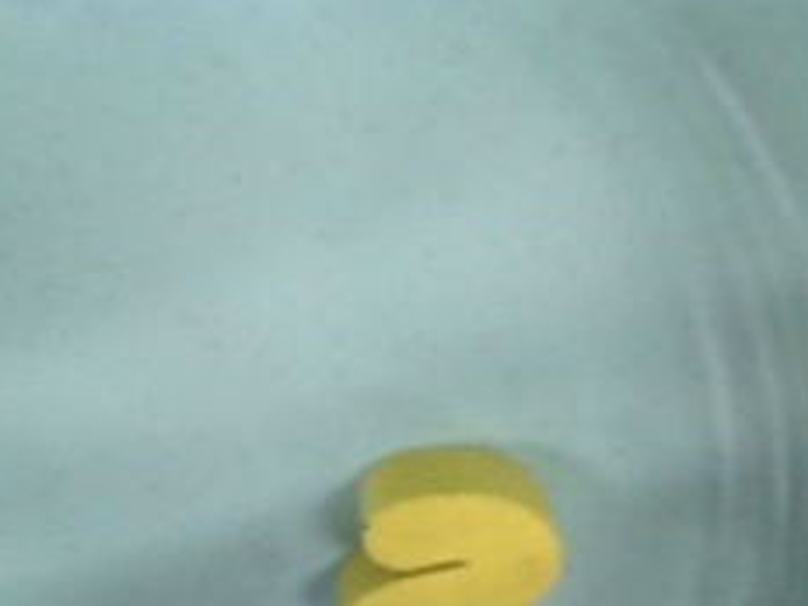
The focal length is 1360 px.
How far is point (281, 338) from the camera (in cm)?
11.9
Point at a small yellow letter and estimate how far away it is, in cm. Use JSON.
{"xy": [459, 555], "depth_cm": 12.7}
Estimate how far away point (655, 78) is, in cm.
10.0
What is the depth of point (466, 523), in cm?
12.5
